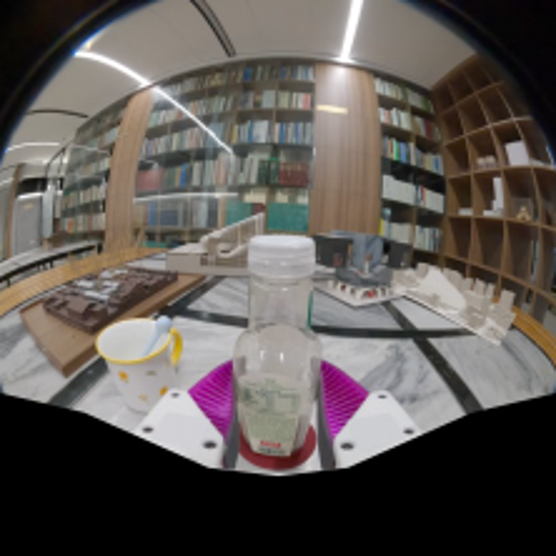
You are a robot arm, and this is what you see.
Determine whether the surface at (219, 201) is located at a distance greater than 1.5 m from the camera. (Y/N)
Y
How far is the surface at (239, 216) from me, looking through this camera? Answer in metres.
2.27
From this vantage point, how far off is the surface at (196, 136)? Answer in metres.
2.08
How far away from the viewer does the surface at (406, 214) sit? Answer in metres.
2.22
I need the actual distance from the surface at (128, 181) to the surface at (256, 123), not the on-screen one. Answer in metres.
1.91
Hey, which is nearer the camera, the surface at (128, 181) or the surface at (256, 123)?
surface at (256, 123)
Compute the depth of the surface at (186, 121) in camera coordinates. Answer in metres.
2.04
